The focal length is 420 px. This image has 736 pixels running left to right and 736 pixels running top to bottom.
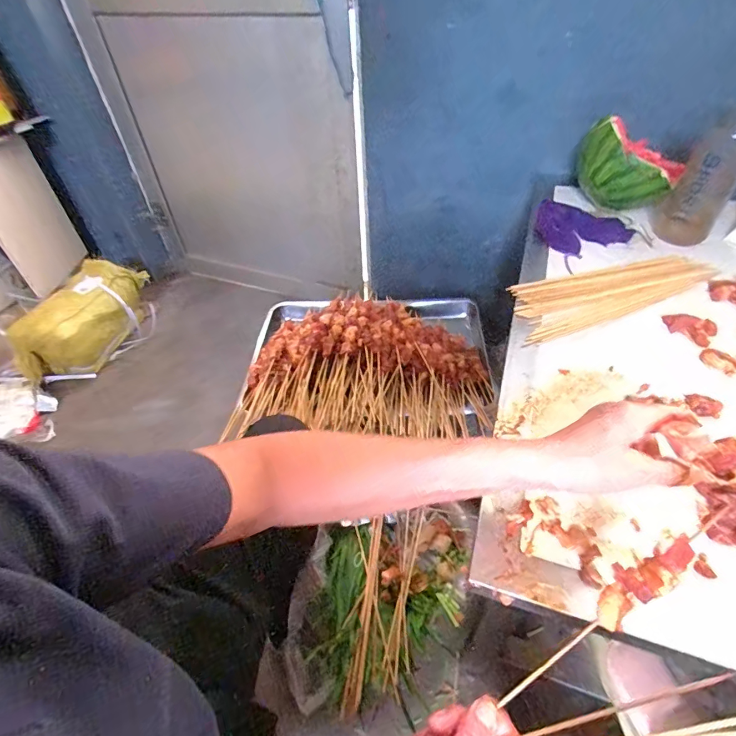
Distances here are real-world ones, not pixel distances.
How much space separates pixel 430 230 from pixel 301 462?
0.971 m

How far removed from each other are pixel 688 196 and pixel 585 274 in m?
0.186

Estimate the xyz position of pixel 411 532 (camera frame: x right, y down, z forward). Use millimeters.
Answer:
(66, 250, 640)

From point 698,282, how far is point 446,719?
0.653m

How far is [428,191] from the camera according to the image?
1122 millimetres

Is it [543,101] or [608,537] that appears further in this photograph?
[543,101]

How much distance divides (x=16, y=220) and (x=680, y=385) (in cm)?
154.3

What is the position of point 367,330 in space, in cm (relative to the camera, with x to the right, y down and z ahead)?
(0.0, -6.7, 75.1)

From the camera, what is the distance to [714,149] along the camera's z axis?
58.9 centimetres

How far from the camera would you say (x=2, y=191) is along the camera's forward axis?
3.566 ft

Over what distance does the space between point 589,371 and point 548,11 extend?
2.368 feet

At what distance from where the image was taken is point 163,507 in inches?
9.73

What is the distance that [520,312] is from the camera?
0.588 m

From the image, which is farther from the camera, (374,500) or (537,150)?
(537,150)

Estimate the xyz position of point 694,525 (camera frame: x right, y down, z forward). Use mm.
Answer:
(291, 141, 375)

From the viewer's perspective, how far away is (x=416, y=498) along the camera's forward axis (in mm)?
350

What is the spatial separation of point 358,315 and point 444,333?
0.173 metres

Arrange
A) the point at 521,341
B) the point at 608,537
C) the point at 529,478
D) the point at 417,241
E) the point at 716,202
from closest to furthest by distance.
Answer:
the point at 529,478, the point at 608,537, the point at 521,341, the point at 716,202, the point at 417,241

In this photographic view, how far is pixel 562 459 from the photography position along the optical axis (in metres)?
0.332

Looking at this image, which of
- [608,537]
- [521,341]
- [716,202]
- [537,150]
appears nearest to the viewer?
[608,537]

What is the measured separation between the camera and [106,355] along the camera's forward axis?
119.6cm

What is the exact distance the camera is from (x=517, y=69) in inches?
34.31

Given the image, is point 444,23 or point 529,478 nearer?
point 529,478
